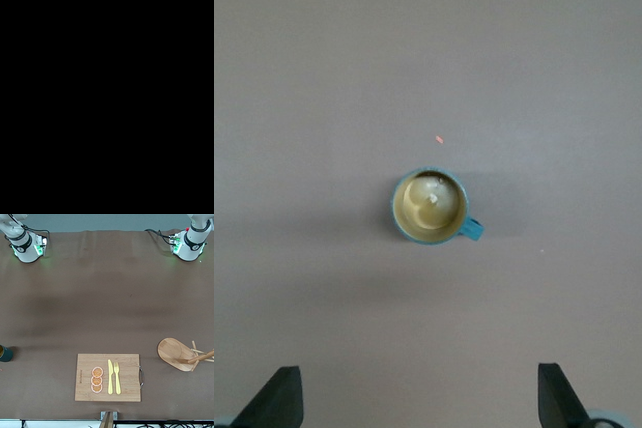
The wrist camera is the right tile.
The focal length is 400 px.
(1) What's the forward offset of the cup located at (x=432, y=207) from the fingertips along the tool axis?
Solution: Around 36.0 centimeters forward.
